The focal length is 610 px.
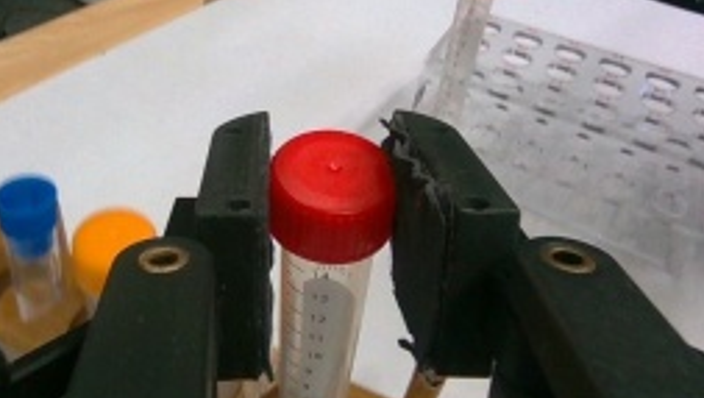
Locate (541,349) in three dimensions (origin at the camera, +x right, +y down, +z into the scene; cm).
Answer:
(1.9, 1.5, 6.7)

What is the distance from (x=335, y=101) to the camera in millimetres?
406

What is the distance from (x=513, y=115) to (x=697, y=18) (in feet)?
1.103

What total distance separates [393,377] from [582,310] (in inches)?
8.45

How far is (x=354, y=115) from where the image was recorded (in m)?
0.399

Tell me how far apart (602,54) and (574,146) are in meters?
0.069

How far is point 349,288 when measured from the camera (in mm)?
99

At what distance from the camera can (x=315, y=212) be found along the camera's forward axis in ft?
0.286

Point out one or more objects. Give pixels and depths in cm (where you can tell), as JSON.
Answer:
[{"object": "red screw cap", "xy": [332, 199], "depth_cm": 8.9}, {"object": "clear plastic rack", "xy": [633, 129]}, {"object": "white desk", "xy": [240, 45], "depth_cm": 44.2}, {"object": "orange-capped tube", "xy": [115, 246]}]

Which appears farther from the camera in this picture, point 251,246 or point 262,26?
point 262,26

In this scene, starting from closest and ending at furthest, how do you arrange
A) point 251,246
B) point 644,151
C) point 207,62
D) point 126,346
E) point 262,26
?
point 126,346 < point 251,246 < point 644,151 < point 207,62 < point 262,26

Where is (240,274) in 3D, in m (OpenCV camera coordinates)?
(-0.015, 0.010, 0.079)

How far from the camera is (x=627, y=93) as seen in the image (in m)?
0.331

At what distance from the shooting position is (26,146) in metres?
0.336

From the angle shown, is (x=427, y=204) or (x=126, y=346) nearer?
(x=126, y=346)

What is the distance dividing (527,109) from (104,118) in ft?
0.816

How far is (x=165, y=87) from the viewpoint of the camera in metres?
0.394

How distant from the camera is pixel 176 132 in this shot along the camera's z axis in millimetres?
363
